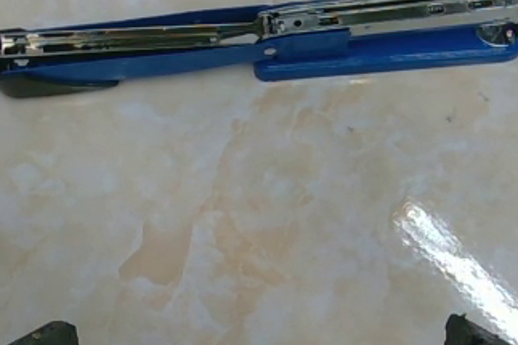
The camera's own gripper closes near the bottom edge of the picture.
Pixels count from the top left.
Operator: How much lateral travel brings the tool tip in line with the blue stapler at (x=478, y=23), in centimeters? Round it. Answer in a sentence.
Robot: For the fingers to line up with the blue stapler at (x=478, y=23), the hand should shift 11 centimeters right.
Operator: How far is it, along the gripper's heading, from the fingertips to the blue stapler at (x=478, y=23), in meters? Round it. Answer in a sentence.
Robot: The blue stapler at (x=478, y=23) lies ahead of the gripper tips, along the gripper axis, by 0.22 meters.
